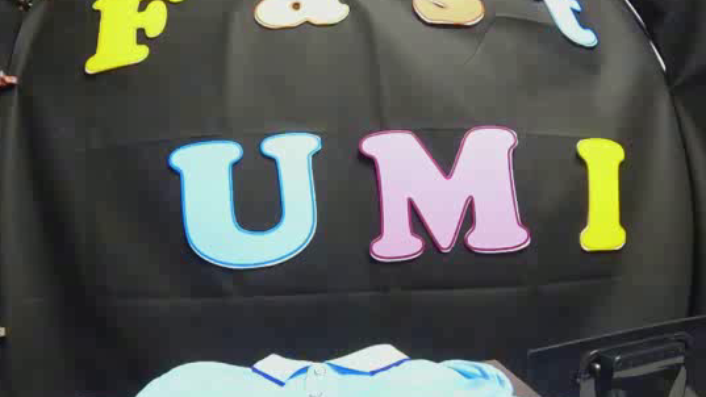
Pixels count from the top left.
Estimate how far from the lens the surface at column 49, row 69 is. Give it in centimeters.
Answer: roughly 92.9 centimeters
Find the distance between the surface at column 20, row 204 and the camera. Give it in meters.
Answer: roughly 0.840 meters
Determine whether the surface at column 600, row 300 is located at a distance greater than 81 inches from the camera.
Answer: no
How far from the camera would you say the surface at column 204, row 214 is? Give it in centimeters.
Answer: roughly 89.0 centimeters
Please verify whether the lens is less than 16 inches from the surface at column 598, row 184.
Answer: no
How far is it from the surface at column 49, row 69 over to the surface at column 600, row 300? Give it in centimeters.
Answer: roughly 158.0 centimeters
